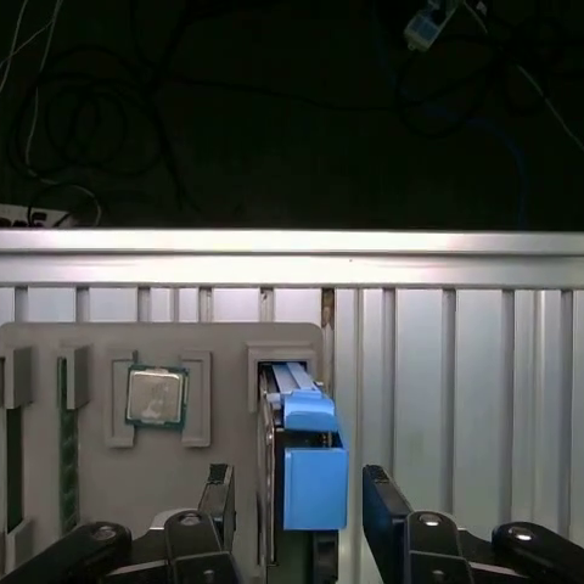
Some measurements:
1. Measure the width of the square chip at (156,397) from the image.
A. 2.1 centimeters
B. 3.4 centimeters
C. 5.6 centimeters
B. 3.4 centimeters
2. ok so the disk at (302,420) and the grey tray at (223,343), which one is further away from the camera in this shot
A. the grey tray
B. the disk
A. the grey tray
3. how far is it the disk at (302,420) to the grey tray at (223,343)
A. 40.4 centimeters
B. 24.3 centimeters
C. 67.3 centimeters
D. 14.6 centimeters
D. 14.6 centimeters
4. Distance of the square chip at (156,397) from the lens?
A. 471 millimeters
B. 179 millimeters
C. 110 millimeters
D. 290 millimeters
D. 290 millimeters
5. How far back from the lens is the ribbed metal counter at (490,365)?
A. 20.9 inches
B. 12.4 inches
B. 12.4 inches
